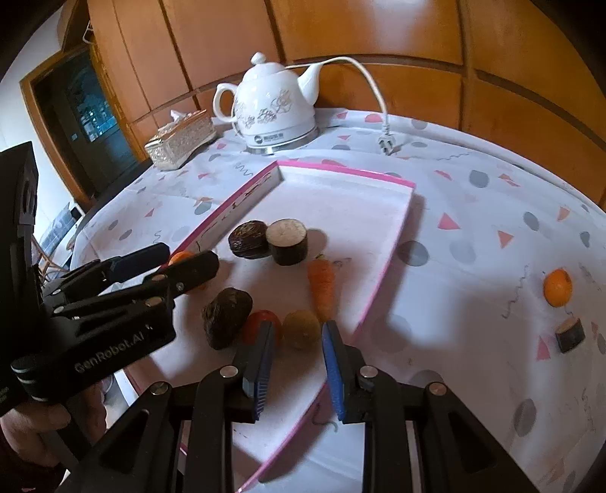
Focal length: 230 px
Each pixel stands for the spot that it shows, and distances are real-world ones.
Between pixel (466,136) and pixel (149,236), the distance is 578 mm.
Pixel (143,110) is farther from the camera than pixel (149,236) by 439 mm.
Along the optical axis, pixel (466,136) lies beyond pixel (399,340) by 142 mm.
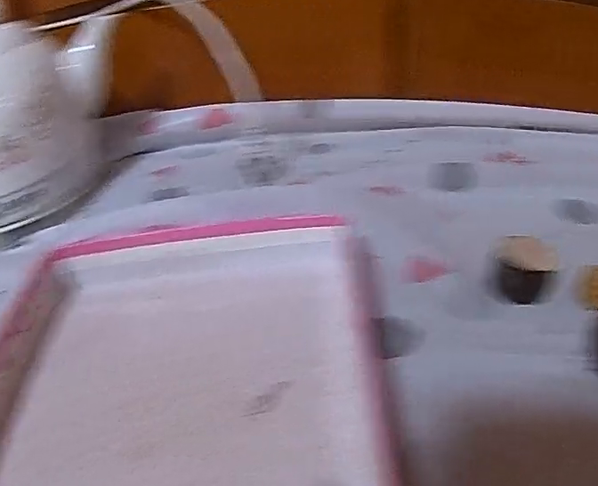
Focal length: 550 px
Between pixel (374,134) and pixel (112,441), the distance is 372 mm.
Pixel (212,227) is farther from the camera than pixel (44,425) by 89 mm.
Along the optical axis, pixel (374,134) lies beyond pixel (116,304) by 192 mm.
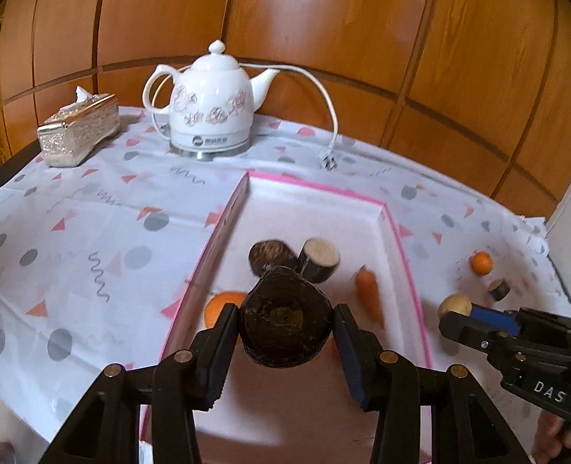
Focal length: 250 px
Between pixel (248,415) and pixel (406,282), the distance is 183 mm.
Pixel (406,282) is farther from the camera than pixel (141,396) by 156 mm.
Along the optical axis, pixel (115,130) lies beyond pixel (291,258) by 205 mm.
